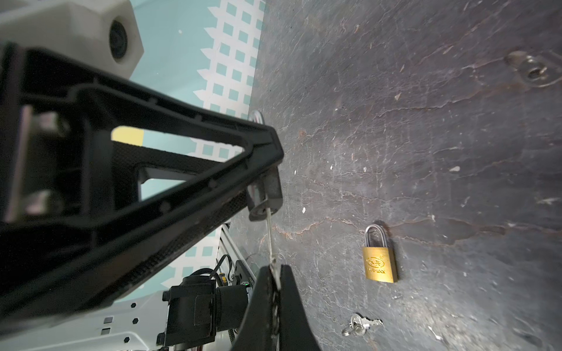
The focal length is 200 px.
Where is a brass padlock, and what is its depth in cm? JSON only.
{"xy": [379, 263], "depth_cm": 16.0}
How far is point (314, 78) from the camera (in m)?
0.300
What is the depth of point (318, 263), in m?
0.236
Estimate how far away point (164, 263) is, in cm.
8.6
